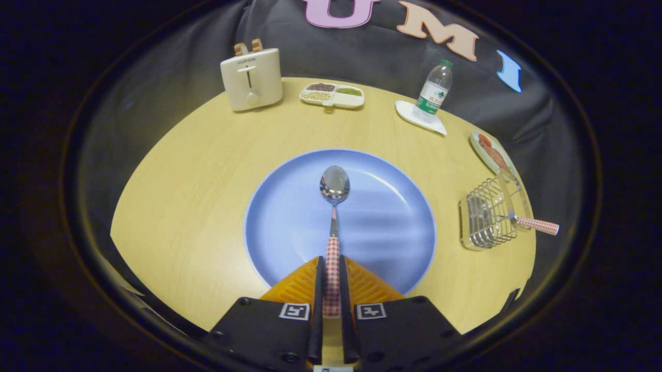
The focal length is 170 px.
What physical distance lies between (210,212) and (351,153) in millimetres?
217

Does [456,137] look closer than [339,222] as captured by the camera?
No

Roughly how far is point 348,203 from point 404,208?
7.4cm

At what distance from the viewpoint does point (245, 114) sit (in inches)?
12.20

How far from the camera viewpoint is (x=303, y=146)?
26.6 centimetres

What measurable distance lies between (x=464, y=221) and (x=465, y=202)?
35 mm

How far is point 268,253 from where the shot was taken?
158mm

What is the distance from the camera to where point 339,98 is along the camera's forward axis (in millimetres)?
347

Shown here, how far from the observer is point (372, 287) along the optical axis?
92mm

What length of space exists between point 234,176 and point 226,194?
34 mm

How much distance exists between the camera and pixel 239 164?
0.233 m

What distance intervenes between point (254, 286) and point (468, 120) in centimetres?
85.3

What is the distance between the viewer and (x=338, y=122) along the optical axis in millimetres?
313

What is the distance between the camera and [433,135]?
335mm

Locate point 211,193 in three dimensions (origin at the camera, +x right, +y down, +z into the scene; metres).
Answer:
(-0.178, 0.001, 0.199)

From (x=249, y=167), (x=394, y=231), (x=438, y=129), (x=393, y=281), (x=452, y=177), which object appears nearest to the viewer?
(x=393, y=281)

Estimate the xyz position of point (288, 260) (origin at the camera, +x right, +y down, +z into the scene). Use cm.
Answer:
(-4.9, 8.1, 16.1)

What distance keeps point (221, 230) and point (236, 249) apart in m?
0.036

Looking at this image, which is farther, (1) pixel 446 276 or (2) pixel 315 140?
(2) pixel 315 140

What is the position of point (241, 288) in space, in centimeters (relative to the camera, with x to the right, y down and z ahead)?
(-10.6, 12.5, 14.1)

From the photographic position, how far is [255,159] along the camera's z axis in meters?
0.240

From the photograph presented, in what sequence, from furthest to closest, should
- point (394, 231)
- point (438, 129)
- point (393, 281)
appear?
point (438, 129), point (394, 231), point (393, 281)

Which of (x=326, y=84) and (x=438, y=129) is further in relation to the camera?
(x=326, y=84)
